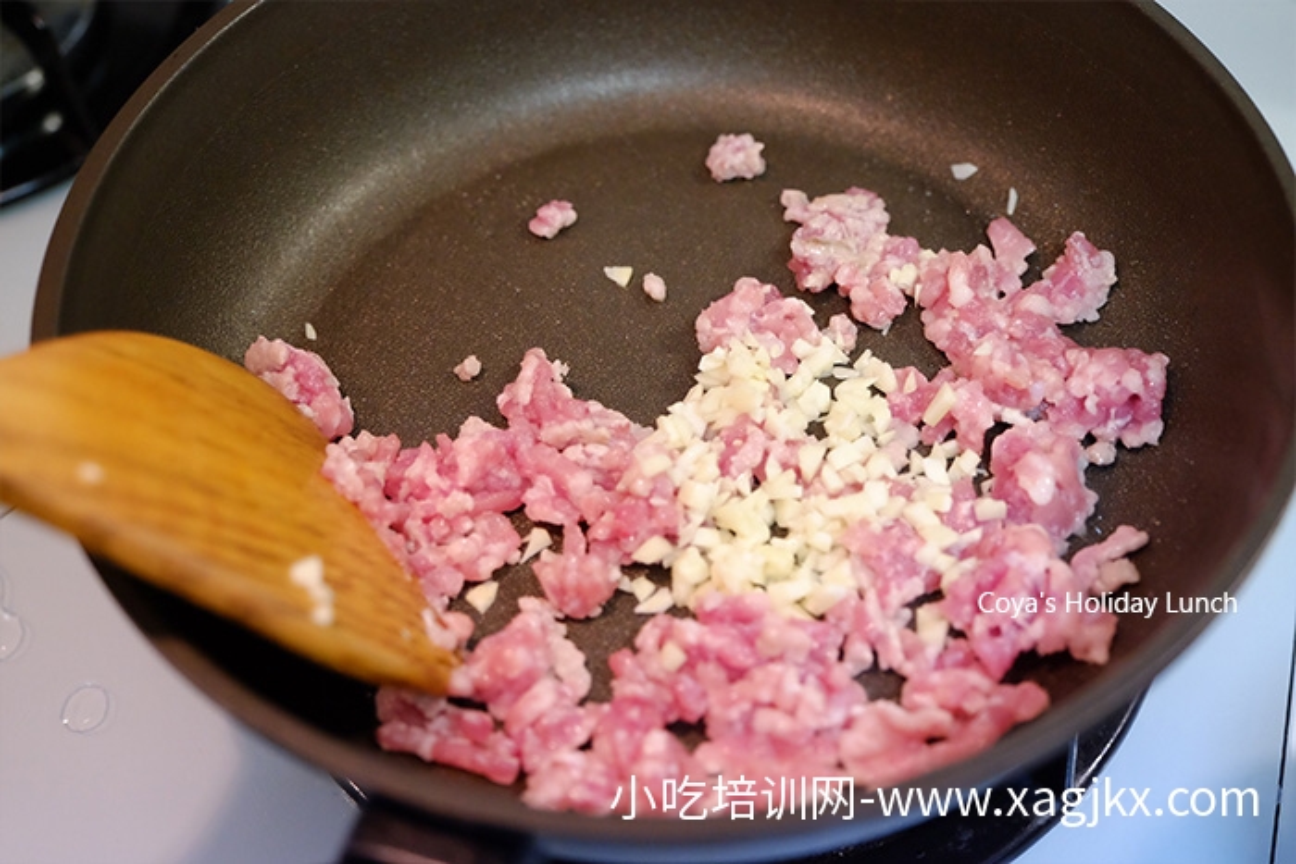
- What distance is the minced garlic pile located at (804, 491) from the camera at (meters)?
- approximately 0.327 meters
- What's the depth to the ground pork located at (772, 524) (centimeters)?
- approximately 32.6 centimeters
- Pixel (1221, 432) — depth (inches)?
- approximately 12.5 inches
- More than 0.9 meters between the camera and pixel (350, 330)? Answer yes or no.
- no
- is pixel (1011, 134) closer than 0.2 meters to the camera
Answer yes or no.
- no
